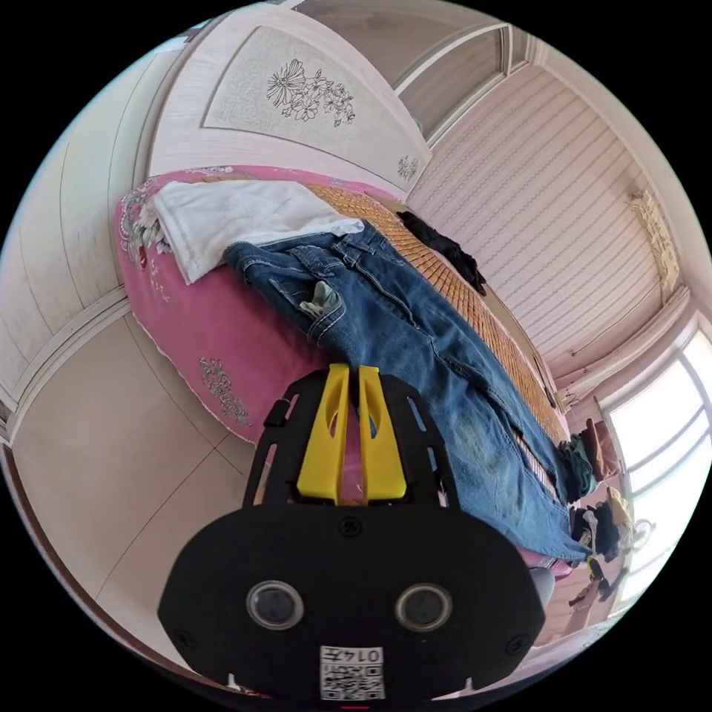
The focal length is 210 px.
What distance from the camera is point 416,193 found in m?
1.767

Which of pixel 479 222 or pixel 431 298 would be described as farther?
pixel 479 222

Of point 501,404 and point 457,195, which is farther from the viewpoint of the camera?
point 457,195

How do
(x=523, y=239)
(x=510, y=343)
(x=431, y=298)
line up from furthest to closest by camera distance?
1. (x=523, y=239)
2. (x=510, y=343)
3. (x=431, y=298)

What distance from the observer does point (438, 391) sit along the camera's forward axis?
13.44 inches

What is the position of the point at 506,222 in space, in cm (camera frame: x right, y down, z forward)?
(150.4, -142.8, 150.8)

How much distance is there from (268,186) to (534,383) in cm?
154.9

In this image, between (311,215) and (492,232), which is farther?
(492,232)

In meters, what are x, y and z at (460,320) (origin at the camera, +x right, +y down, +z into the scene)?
(0.275, -0.115, 0.518)

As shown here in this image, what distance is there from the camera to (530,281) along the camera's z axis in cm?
171.5

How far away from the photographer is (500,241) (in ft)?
5.459

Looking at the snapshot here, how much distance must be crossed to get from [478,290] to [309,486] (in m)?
1.555

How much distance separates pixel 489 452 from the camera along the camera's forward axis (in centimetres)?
34.4

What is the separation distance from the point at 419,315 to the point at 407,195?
87.86 inches

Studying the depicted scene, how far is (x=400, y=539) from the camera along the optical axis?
0.043 metres

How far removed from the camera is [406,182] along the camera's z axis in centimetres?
160.7

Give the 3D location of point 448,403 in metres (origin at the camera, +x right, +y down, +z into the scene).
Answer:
(0.157, 0.070, 0.341)

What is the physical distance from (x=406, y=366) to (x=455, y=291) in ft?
2.354

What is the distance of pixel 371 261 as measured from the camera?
41.6 centimetres

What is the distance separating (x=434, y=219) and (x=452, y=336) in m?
2.141

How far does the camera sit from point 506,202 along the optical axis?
1.375 meters

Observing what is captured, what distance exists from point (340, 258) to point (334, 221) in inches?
4.33

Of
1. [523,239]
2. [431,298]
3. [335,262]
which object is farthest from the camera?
[523,239]
